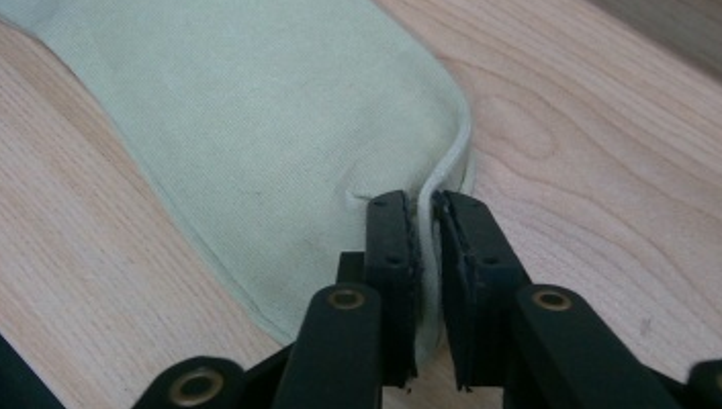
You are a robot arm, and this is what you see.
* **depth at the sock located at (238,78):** 114mm
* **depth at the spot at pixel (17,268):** 128mm
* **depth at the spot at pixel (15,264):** 128mm
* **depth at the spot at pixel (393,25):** 126mm
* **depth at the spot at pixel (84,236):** 127mm
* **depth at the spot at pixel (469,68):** 123mm
